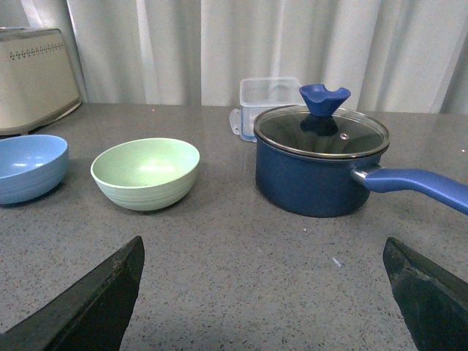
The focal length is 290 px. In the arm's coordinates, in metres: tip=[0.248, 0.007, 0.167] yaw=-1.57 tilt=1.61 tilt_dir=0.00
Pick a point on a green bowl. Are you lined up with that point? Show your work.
Green bowl: pixel (143, 175)
Spot straight below the gripper: below the picture
Gap right in the picture ≈ -0.143 m
Gap up in the picture ≈ 0.298 m
Picture right, in the arm's axes = (cos(yaw), sin(yaw)) = (cos(-1.57), sin(-1.57)) = (0.001, -1.000)
Picture up, in the arm's axes = (-sin(yaw), cos(yaw)) = (1.000, 0.001)
Move = gap right × picture right + gap up × picture up = -0.143 × (0.001, -1.000) + 0.298 × (1.000, 0.001) = (0.298, 0.143) m
Goal = tip + move = (0.248, 0.007) + (0.298, 0.143) = (0.546, 0.150) m
Length of the move = √(0.298² + 0.143²) = 0.331 m
Lined up (within 0.02 m)? 0.331 ≥ 0.02, so no
